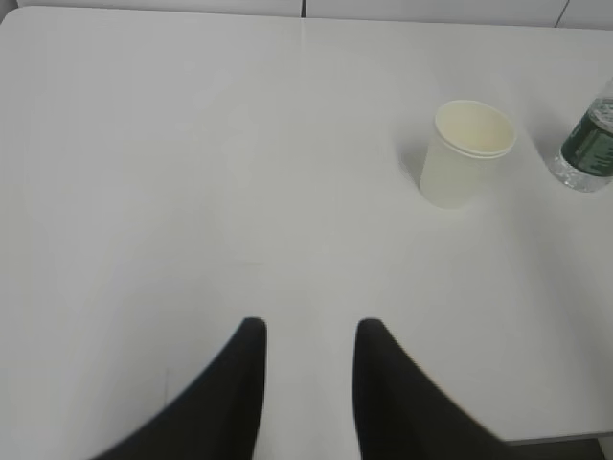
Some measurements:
1. How far to the left or right of where the gripper is pointing is the cup seen at (465, 156)? Use m. Reply in plain English.
It's 0.136 metres to the right.
2. How far ahead of your fingertips is the cup seen at (465, 156), counting only the way the gripper faces? Use m. Reply in plain English.
0.308 metres along the approach axis.
